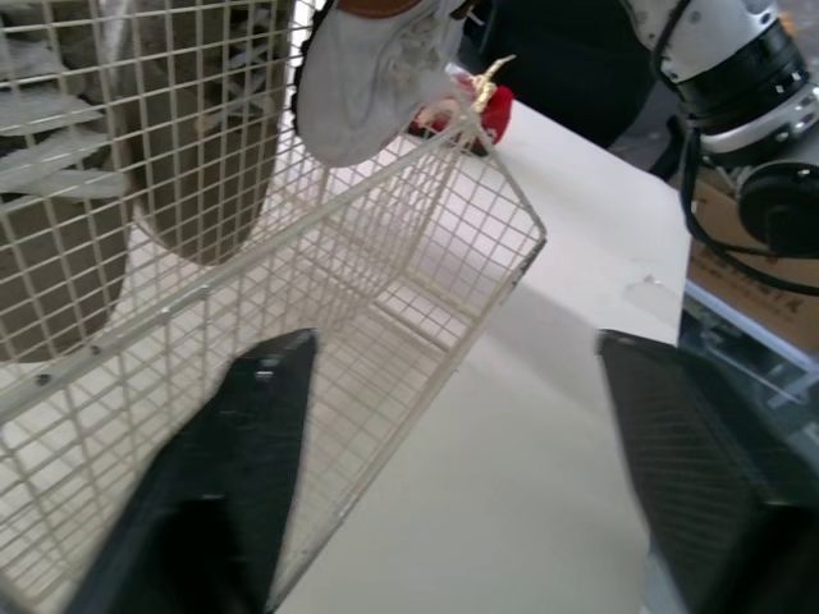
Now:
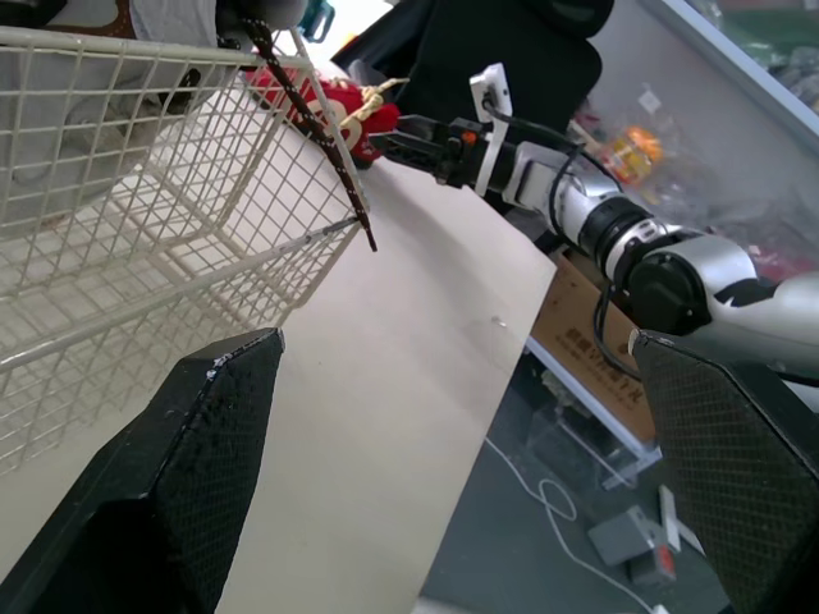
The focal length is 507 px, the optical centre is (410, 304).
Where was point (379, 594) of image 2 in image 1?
[617, 562]
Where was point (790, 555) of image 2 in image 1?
on the gripper
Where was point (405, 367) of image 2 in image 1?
[580, 349]
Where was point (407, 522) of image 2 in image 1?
[622, 495]
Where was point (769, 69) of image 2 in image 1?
out of view
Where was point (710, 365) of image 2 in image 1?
on the gripper
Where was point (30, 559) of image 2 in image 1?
on the gripper
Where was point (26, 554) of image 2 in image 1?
on the gripper
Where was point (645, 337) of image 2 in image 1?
on the gripper
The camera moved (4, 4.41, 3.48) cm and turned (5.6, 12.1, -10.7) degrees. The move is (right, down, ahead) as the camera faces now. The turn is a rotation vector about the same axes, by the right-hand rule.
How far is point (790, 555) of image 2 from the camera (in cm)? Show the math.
Same point in image 1: it moves with the camera, so can't triangulate
Depth by eye ≈ 6.2 cm
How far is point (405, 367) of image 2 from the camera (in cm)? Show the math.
Same point in image 1: (580, 349)
Lens distortion: small
Corrected for the turn = (580, 349) rotated by (-5.6, -12.1, 10.7) degrees = (454, 417)
Shift in y = 417 - 367 = 50 px
Pixels from centre = 417 - 304 = 113 px
Depth = (focal length × move down - pixels from centre × move ahead) / shift = (507 × 4.41 - 113 × 3.48) / 50 = (2235.87 - 393.24) / 50 = 1842.63 / 50 = 36.9 cm
